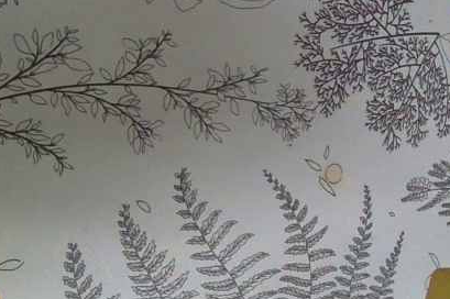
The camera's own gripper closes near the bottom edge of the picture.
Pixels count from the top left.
Centering the claw on the paper located at x=208, y=110 means moving it 0.1 centimetres to the left and 2.3 centimetres up.
Measured along the approach axis, the fingertips are short of the paper located at x=208, y=110 by 5.1 centimetres.
